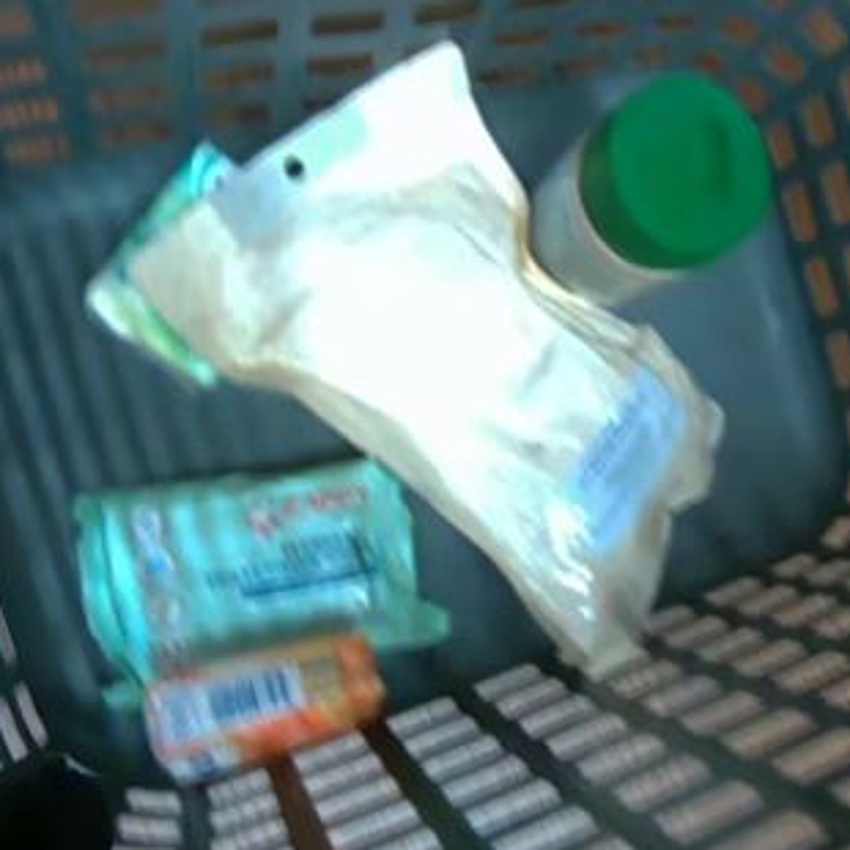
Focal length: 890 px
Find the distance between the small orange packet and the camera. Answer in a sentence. The camera is 291 mm from the small orange packet.
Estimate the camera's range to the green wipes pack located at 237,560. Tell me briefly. Roughly 323 mm from the viewpoint.
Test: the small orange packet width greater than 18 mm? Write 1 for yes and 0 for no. 1
